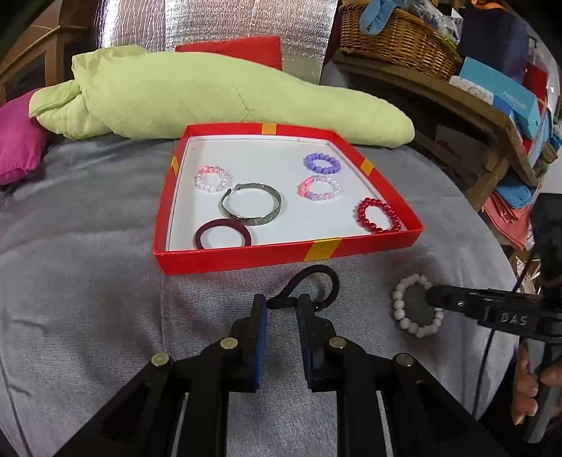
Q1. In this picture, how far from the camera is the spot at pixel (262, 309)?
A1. Roughly 10.6 centimetres

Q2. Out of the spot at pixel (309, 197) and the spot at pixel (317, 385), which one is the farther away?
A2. The spot at pixel (309, 197)

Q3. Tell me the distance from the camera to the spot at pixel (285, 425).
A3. Roughly 9.8 centimetres

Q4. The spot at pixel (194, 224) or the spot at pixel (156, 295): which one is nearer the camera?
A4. The spot at pixel (156, 295)

